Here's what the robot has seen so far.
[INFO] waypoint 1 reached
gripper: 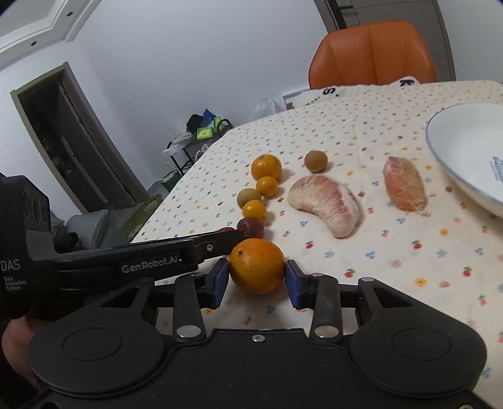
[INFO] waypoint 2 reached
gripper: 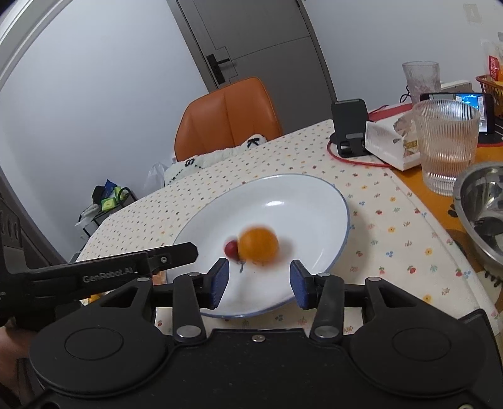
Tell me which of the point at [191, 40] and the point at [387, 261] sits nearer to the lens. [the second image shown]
point at [387, 261]
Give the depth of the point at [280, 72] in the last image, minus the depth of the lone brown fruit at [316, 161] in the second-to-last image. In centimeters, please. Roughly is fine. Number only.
124
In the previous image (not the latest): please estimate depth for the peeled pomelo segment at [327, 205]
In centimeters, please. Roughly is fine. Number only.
20
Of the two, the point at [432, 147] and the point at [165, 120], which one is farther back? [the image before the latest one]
point at [165, 120]
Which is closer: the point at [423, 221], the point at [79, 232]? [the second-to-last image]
point at [423, 221]
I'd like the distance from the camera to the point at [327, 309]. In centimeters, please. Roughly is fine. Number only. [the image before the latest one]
7
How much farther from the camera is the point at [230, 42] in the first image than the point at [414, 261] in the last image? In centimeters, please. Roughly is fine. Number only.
127
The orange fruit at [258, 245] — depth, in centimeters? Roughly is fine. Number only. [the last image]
22
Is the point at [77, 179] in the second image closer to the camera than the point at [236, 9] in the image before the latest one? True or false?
false
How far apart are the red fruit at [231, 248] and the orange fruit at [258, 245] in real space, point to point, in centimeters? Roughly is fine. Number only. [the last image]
4
